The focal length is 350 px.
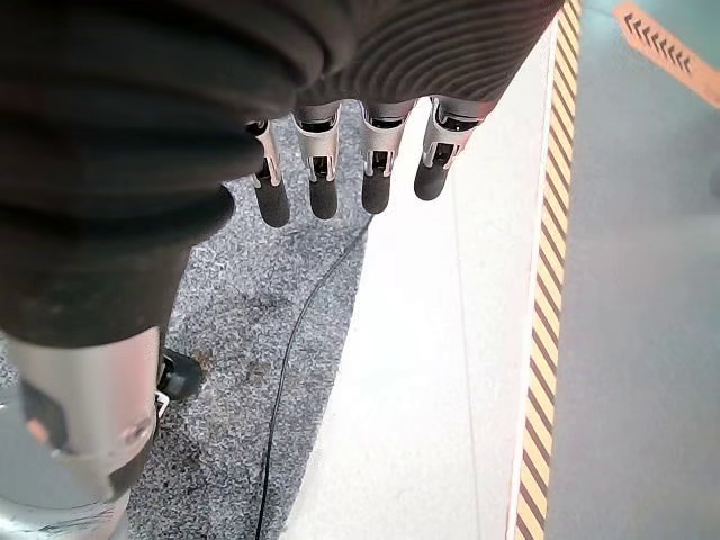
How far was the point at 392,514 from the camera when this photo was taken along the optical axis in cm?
61.4

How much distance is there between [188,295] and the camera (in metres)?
0.518

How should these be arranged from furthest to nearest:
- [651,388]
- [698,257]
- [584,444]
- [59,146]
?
[698,257] → [651,388] → [584,444] → [59,146]

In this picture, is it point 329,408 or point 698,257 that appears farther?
point 698,257

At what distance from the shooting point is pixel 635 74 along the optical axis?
1055mm

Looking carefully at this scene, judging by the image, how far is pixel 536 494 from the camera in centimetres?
74.6

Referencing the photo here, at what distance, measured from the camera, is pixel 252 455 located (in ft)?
1.741

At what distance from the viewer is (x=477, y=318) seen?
73.7cm

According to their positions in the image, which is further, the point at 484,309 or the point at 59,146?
the point at 484,309

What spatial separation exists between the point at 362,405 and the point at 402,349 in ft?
0.410

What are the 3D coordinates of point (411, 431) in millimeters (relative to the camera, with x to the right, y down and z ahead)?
(120, 259, 645)

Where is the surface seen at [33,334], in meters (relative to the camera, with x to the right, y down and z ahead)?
(-0.042, 0.006, 0.047)

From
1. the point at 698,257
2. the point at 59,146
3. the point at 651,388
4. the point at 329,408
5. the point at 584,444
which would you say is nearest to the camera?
the point at 59,146

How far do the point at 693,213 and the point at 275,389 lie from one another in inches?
52.94

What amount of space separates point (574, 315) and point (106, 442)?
3.227 feet

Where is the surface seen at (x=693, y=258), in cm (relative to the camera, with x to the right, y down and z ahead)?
(103.9, -9.2, 105.5)

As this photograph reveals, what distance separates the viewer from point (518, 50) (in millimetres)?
79

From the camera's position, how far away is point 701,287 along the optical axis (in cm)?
105.4

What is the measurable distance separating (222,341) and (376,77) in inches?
19.78

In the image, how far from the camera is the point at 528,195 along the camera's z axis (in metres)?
0.842

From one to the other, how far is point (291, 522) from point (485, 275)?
1.921 ft

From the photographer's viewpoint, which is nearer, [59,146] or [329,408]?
[59,146]

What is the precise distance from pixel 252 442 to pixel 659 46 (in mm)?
1636
